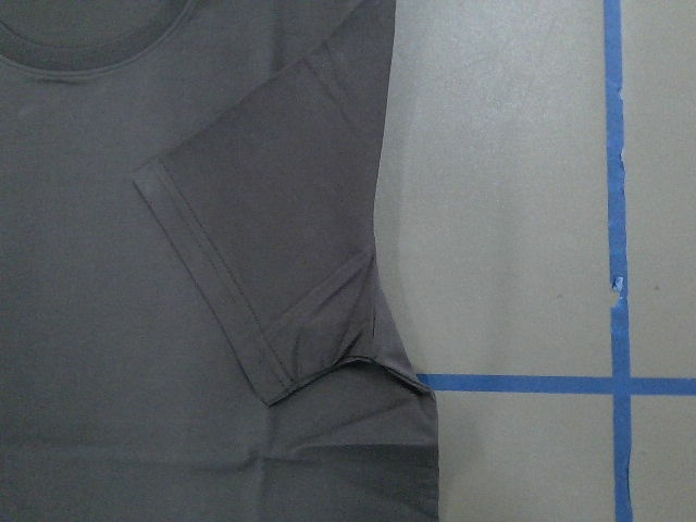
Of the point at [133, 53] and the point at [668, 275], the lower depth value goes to the point at [668, 275].
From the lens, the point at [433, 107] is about 0.316 metres away.
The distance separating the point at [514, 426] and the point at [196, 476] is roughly 0.198 metres.
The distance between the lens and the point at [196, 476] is 0.314 metres.
